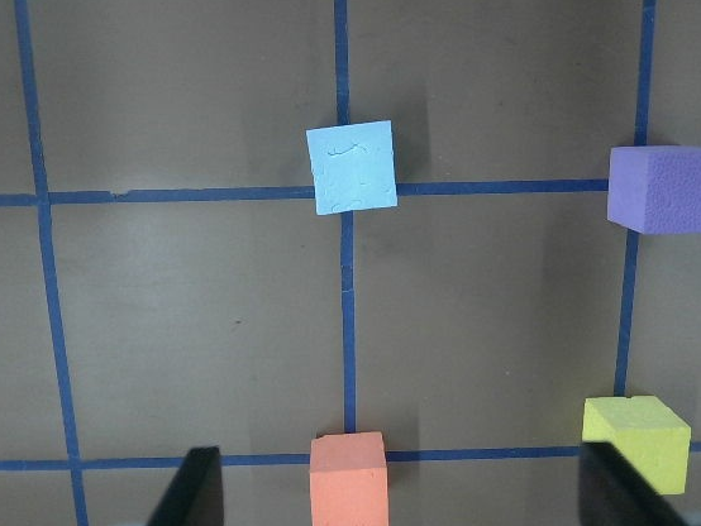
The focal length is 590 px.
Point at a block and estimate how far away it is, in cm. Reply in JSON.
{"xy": [667, 189], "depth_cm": 41.3}
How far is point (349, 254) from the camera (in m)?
0.485
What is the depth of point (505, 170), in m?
0.473
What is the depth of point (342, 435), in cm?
51.1
